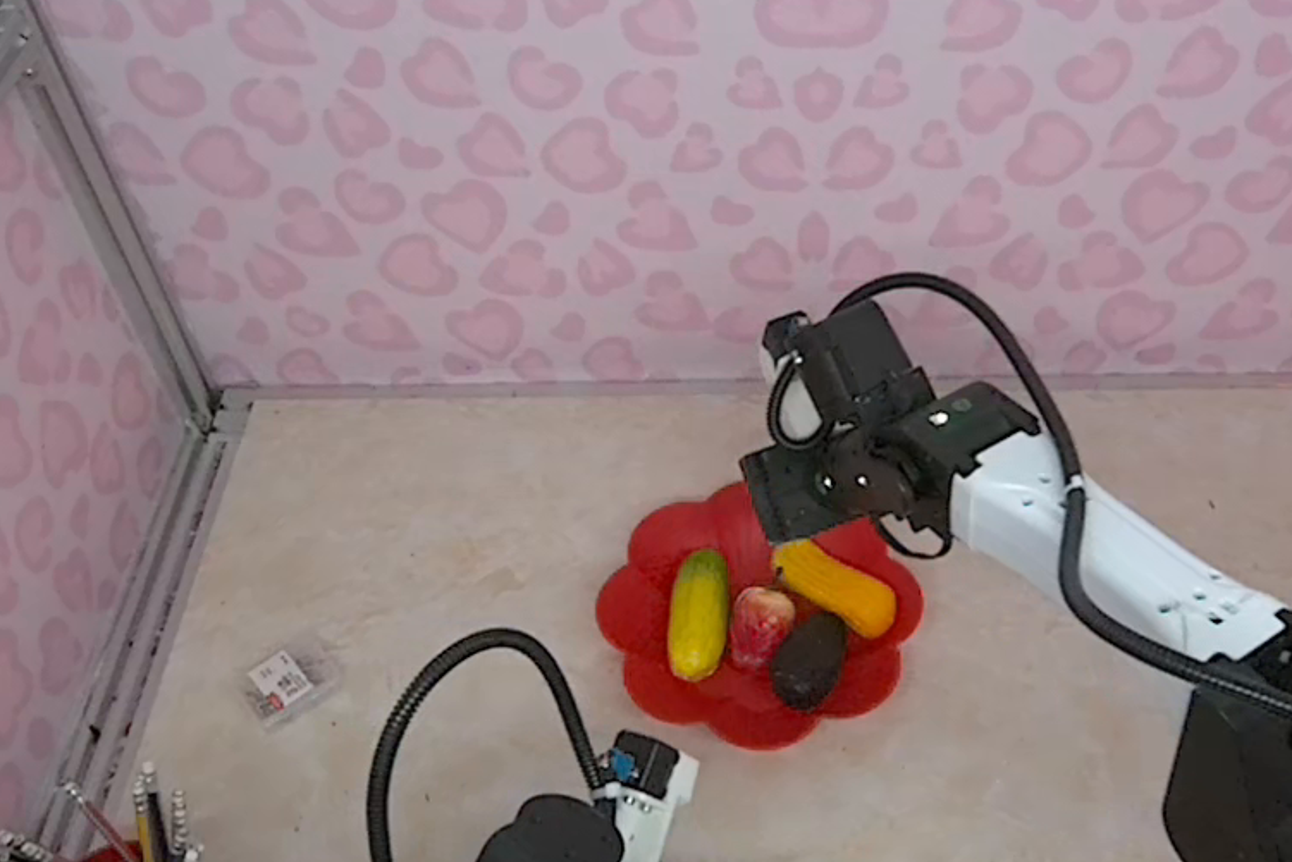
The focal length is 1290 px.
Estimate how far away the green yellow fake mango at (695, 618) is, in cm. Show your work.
Opposite edges: (695, 554), (695, 683)
Real size ≈ 10.6 cm
Size in pixels = 683 - 554 = 129 px
Depth = focal length × real size / size in pixels = 1290 × 10.6 / 129 = 106.0 cm
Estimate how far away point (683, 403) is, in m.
1.23
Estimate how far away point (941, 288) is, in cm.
80.4
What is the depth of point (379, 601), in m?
1.08
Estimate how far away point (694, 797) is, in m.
0.74
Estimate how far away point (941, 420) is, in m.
0.72
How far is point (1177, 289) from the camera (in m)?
1.19
